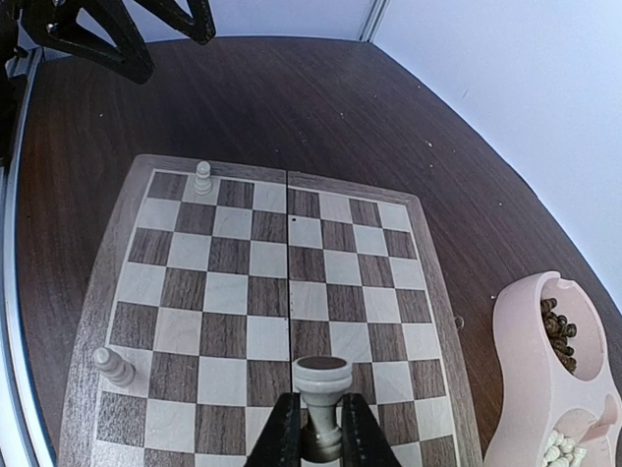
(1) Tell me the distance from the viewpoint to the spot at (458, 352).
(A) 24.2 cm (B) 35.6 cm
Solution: (A) 24.2 cm
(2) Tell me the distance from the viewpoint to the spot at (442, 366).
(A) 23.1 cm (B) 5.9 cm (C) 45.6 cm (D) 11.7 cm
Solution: (A) 23.1 cm
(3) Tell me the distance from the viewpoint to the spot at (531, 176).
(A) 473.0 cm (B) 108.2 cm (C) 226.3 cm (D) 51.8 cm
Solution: (D) 51.8 cm
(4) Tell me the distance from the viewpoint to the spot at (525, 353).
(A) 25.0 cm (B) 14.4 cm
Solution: (A) 25.0 cm
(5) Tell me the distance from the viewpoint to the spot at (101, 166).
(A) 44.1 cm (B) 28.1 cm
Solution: (B) 28.1 cm
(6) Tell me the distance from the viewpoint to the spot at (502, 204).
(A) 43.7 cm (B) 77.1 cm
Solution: (A) 43.7 cm
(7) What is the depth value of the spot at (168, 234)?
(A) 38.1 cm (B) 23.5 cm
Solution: (B) 23.5 cm
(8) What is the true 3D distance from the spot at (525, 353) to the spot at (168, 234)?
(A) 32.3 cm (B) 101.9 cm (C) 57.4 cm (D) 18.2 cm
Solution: (A) 32.3 cm
